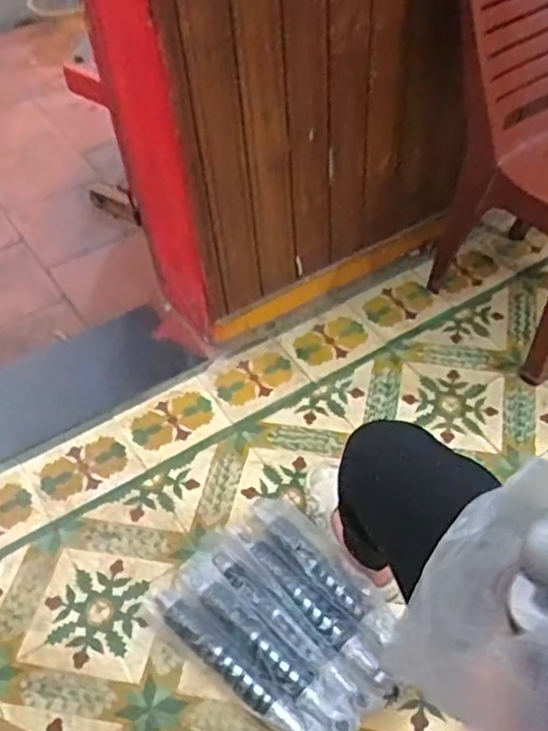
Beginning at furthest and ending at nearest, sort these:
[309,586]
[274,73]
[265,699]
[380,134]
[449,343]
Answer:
[449,343]
[380,134]
[274,73]
[309,586]
[265,699]

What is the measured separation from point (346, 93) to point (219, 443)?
689mm

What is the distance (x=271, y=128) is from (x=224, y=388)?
1.682ft

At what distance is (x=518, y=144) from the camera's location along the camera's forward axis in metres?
1.410

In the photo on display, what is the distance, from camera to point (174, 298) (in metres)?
1.615

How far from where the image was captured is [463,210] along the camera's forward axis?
61.55 inches

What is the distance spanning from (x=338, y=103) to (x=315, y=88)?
0.168ft

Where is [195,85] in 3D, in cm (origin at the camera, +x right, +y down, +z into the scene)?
(-12.3, -44.1, 117.7)

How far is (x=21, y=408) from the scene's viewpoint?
1.497 meters

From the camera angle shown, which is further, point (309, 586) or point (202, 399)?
point (202, 399)

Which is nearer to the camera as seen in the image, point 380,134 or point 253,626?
point 253,626

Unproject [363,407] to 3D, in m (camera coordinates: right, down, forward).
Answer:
(0.186, 0.089, 1.423)

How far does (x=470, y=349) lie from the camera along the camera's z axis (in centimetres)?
149.4

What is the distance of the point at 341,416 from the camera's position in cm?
140.3

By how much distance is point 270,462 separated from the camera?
1.348m

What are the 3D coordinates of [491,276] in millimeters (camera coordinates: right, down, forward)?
(508, -205, 1619)

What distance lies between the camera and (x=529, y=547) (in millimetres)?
247

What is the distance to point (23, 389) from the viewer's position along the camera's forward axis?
151.8 centimetres

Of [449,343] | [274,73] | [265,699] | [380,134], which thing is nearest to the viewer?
[265,699]

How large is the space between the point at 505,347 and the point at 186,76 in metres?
0.831

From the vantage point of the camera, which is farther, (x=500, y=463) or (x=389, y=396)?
(x=389, y=396)

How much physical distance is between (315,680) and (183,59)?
0.977m

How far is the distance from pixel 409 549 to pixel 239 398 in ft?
2.620
